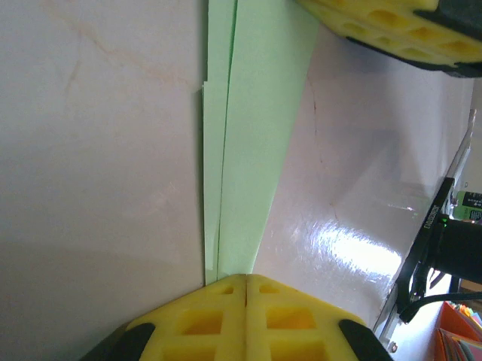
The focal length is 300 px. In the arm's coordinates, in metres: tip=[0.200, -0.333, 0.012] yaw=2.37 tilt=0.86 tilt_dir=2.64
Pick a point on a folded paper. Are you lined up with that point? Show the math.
Folded paper: pixel (256, 150)
Where the gripper would land, going straight down: (239, 286)
Error right in the image ≈ 0.008 m
Error up in the image ≈ 0.044 m
Image right, in the arm's axes = (cos(yaw), sin(yaw)) = (cos(2.37), sin(2.37)) = (-0.717, 0.697)
Image up, in the arm's axes = (-sin(yaw), cos(yaw)) = (-0.697, -0.717)
Move = error right * image right + error up * image up = 0.008 * (-0.717, 0.697) + 0.044 * (-0.697, -0.717) = (-0.036, -0.026) m
Target = tip + move = (0.200, -0.333) + (-0.036, -0.026) = (0.164, -0.359) m
Distance to move = sqrt((-0.036)^2 + (-0.026)^2) = 0.044 m
Lined up (within 0.02 m)? 0.044 >= 0.02, so no
